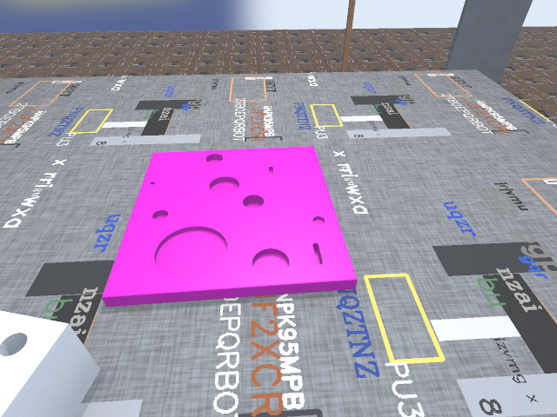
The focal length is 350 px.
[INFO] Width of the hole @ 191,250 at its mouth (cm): 5.4 centimeters
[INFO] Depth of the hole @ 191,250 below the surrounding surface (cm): 0.4 centimeters
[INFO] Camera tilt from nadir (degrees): 50 degrees
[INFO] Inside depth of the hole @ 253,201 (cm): 0.9 centimeters
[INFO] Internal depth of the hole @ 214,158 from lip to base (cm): 0.7 centimeters
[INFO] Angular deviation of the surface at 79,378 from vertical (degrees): 0 degrees
